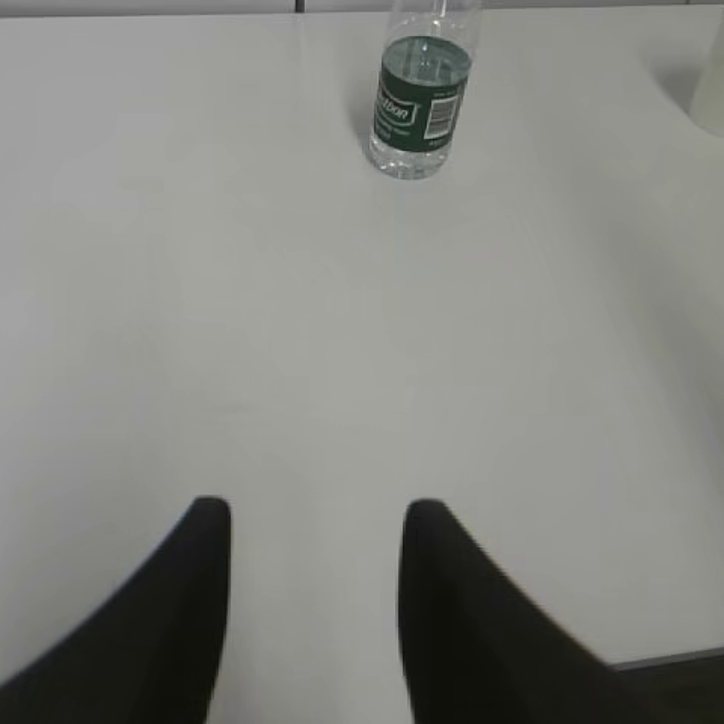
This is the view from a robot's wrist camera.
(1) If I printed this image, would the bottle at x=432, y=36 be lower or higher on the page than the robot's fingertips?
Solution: Higher
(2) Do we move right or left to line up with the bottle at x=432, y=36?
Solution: Right
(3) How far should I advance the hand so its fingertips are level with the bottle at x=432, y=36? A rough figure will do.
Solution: 34 centimetres
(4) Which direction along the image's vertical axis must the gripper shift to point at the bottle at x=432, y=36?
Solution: Up
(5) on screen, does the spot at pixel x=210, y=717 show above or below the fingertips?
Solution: Below
